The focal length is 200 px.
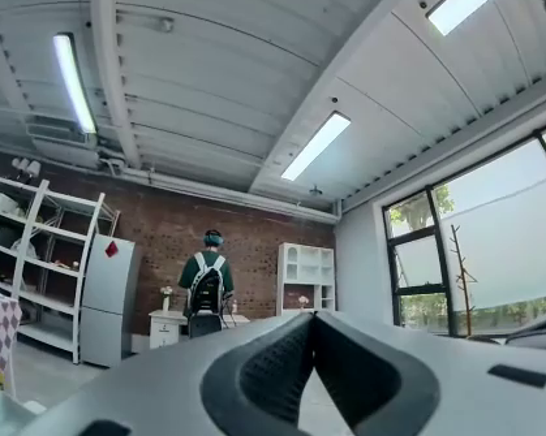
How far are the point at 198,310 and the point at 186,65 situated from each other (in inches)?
89.35

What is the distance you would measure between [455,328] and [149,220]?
4.560m

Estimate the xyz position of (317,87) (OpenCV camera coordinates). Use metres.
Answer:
(0.338, -1.111, 1.451)

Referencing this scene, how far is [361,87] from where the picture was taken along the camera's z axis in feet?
4.987

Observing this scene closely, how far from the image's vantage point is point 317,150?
1954mm

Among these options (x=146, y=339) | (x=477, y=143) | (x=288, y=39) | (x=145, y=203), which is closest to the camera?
(x=288, y=39)

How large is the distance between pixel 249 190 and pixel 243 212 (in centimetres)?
39.7

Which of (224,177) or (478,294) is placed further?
(224,177)

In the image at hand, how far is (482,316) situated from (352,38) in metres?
3.218

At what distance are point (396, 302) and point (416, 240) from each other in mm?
1058

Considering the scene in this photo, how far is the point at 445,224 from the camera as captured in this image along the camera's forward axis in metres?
2.087

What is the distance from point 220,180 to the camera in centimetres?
340.9

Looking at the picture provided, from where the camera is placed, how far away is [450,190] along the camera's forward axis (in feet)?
6.713

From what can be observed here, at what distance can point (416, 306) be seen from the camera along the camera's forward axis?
7.481 feet

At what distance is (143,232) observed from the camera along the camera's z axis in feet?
9.242

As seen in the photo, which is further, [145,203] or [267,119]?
[145,203]

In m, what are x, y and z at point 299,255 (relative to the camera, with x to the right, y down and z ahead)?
(0.432, 0.646, 3.282)

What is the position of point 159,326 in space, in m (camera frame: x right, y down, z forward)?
(-1.381, 1.259, 2.083)

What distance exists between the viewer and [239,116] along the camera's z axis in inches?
81.62

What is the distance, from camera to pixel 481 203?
162.8cm

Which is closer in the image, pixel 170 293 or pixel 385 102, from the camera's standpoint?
pixel 385 102

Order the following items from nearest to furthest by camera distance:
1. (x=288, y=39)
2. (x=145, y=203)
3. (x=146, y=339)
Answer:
1. (x=288, y=39)
2. (x=146, y=339)
3. (x=145, y=203)

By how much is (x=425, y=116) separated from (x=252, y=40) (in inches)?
75.13
